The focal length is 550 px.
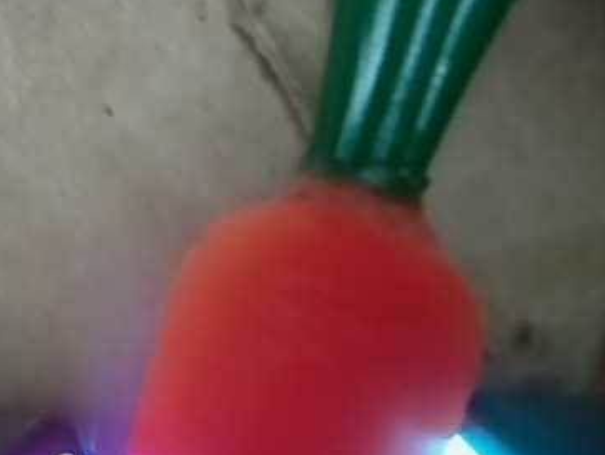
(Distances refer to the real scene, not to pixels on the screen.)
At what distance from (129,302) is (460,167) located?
0.140ft

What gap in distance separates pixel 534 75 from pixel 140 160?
1.94 inches

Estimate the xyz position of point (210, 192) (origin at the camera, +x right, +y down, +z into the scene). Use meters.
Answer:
(-0.010, -0.004, 0.063)

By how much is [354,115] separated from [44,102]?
0.110 ft

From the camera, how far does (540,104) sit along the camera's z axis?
0.236 ft

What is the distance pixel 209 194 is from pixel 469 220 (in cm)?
3.2

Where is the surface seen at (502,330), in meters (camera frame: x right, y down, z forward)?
(0.026, 0.013, 0.073)

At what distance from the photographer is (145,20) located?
59 mm

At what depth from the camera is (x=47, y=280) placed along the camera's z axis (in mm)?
58

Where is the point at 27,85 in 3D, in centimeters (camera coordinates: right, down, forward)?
(-2.9, -1.5, 5.6)

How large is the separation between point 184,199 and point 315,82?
0.020m

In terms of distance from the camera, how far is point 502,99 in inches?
2.77

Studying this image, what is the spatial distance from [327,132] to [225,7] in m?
0.018

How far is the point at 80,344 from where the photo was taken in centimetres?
5.9

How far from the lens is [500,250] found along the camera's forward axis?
7.1 cm

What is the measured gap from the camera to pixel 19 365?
0.188ft

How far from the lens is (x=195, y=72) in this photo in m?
0.061

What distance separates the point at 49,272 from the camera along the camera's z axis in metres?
0.058
